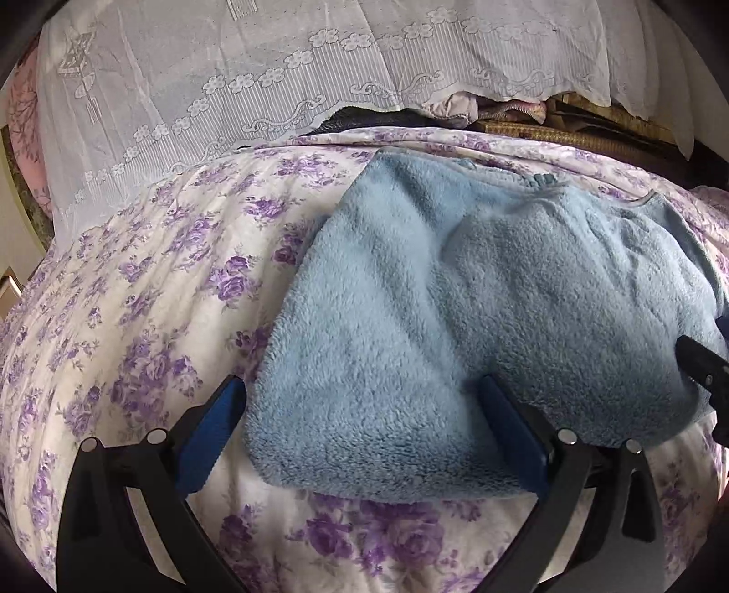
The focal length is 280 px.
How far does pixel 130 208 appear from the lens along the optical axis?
41.8 cm

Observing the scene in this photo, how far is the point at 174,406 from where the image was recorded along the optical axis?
0.11 meters

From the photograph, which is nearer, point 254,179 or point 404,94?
point 254,179

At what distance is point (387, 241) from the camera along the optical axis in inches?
5.55

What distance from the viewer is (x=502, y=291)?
0.12m

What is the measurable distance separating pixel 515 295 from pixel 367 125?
47.5 centimetres

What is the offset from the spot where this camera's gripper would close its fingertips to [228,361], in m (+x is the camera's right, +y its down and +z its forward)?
(-0.072, -0.001, 0.006)

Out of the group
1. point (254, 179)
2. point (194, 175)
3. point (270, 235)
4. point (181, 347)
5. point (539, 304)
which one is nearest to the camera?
point (539, 304)

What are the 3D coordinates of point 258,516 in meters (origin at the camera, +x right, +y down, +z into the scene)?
(-0.042, 0.089, 0.083)

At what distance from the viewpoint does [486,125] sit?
0.39 meters

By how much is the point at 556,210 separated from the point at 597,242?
0.107 feet

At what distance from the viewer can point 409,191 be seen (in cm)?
16.9

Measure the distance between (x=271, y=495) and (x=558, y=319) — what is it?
14.5 cm

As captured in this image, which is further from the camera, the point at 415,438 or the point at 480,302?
the point at 480,302

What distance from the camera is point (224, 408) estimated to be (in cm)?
8.9

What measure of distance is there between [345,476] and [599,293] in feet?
0.46

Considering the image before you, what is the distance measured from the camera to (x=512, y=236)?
0.13 meters

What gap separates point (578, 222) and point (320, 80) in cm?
48.9

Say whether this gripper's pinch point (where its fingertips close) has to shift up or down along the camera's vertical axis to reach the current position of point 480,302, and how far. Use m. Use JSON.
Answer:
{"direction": "up", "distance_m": 0.033}

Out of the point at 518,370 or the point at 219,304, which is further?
the point at 219,304

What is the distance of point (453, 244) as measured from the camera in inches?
5.92

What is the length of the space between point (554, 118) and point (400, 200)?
0.53m

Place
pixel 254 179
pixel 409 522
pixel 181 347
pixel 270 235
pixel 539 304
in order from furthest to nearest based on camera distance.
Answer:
pixel 254 179 → pixel 270 235 → pixel 181 347 → pixel 539 304 → pixel 409 522

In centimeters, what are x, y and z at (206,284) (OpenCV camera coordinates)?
(-10.8, -0.9, 17.5)

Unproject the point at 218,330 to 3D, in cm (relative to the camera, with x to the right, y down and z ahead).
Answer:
(-8.4, 1.9, 14.9)

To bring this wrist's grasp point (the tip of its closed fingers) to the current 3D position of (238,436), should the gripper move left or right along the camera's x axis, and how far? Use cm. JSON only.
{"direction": "left", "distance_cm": 5.5}

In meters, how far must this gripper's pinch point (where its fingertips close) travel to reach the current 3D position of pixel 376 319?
0.03
